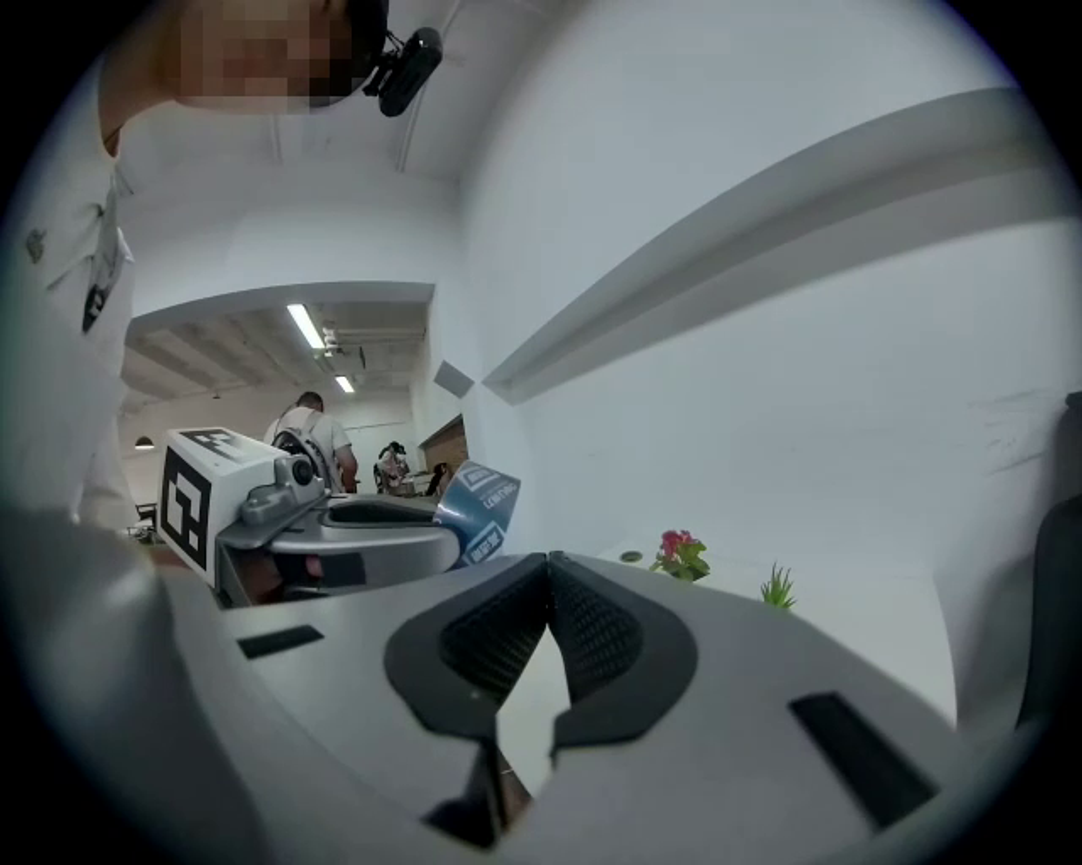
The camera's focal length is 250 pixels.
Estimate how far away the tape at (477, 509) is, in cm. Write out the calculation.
Actual span ≈ 4.5 cm
Opposite edges: (437, 502), (506, 531)
Span in the image = sqrt((506 - 437)^2 + (531 - 502)^2) = 75 px
Depth = focal length * actual span / span in the image = 250 * 4.5 / 75 = 15.0 cm
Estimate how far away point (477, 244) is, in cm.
114.8
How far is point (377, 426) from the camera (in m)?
4.50
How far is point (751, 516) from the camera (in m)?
0.45
